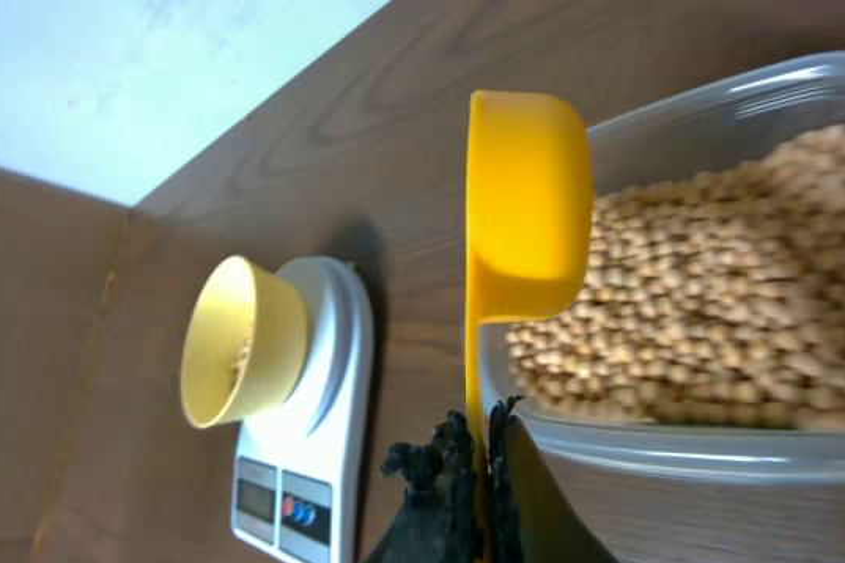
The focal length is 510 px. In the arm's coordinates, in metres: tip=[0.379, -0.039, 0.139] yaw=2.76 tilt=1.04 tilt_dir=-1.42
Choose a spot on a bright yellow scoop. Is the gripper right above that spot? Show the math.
Bright yellow scoop: pixel (527, 148)
Where the gripper would land: (645, 481)
Error right in the picture ≈ 0.015 m (measured parallel to the ground, though from here the point appears left of the landing spot)
Error up in the picture ≈ 0.066 m
Picture right, in the arm's axes = (cos(yaw), sin(yaw)) = (cos(2.76), sin(2.76)) = (-0.928, 0.372)
Picture up, in the arm's axes = (-sin(yaw), cos(yaw)) = (-0.372, -0.928)
Move = error right × picture right + error up × picture up = 0.015 × (-0.928, 0.372) + 0.066 × (-0.372, -0.928) = (-0.038, -0.056) m
Target = tip + move = (0.379, -0.039) + (-0.038, -0.056) = (0.341, -0.095) m
Distance to move = √((-0.038)² + (-0.056)²) = 0.068 m
Lined up (within 0.02 m)? 0.068 ≥ 0.02, so no
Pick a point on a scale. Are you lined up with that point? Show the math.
Scale: pixel (298, 463)
Where the gripper would land: (645, 481)
Error right in the picture ≈ -0.272 m
Error up in the picture ≈ 0.019 m
Picture right, in the arm's axes = (cos(yaw), sin(yaw)) = (cos(2.76), sin(2.76)) = (-0.928, 0.372)
Picture up, in the arm's axes = (-sin(yaw), cos(yaw)) = (-0.372, -0.928)
Move = error right × picture right + error up × picture up = -0.272 × (-0.928, 0.372) + 0.019 × (-0.372, -0.928) = (0.245, -0.119) m
Target = tip + move = (0.379, -0.039) + (0.245, -0.119) = (0.624, -0.158) m
Distance to move = √(0.245² + (-0.119)²) = 0.272 m
Lined up (within 0.02 m)? 0.272 ≥ 0.02, so no
